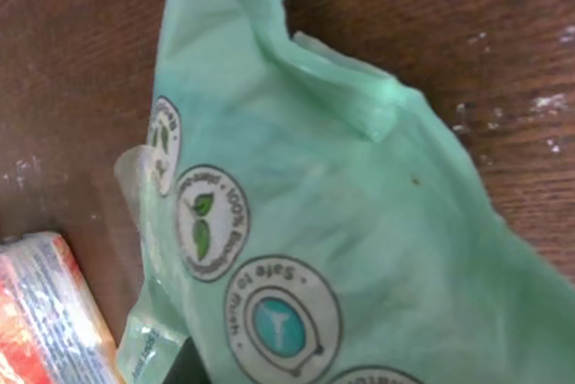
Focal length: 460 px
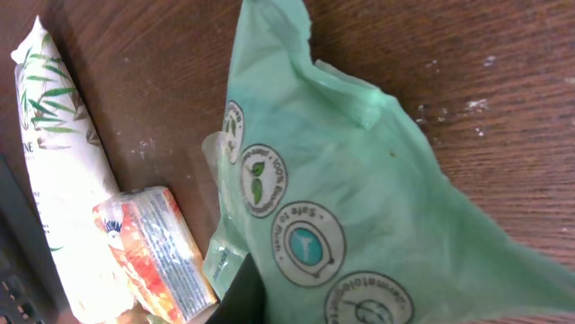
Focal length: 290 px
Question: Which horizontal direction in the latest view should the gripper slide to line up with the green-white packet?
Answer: right

